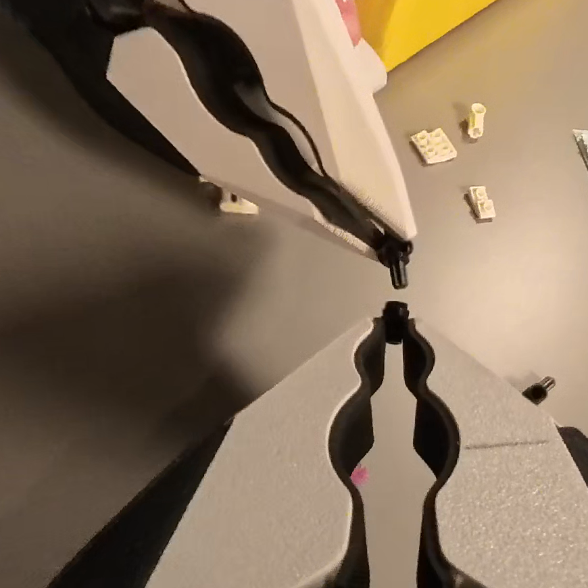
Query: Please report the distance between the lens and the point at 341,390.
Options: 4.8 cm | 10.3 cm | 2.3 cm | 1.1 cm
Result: 10.3 cm
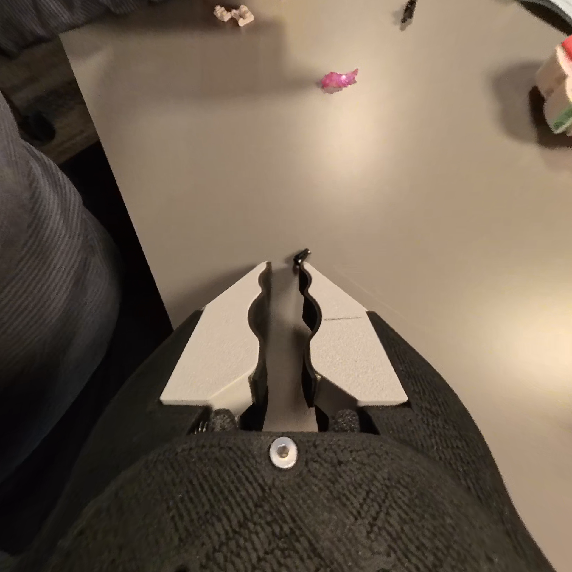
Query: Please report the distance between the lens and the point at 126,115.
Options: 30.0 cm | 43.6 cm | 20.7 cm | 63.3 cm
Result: 20.7 cm
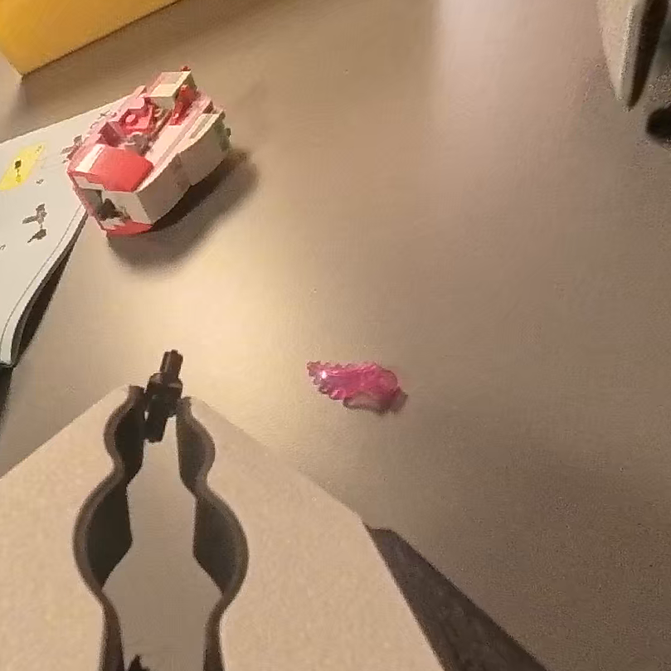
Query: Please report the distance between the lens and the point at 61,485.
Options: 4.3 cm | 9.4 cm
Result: 9.4 cm
